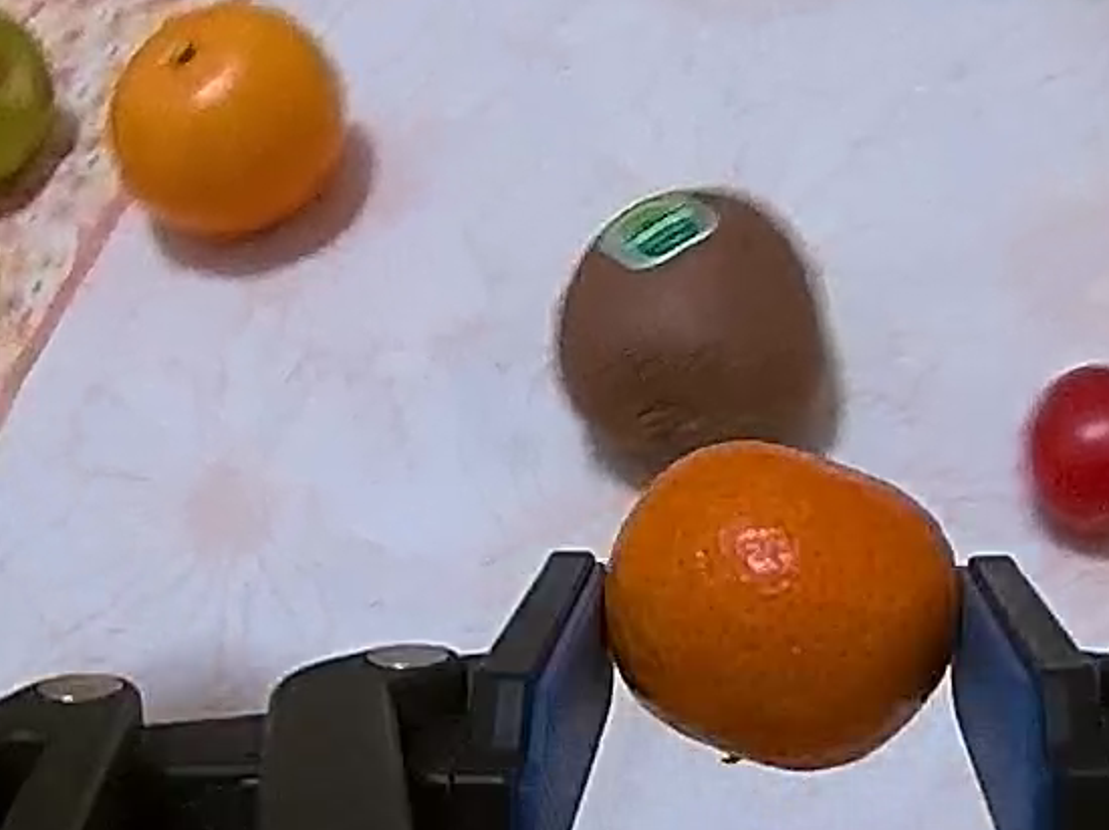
Determine the physical width of the mandarin at pixel column 783, row 599.
~3.3 cm
Estimate the distance between the camera and the mandarin at pixel column 783, row 599.
~13.0 cm
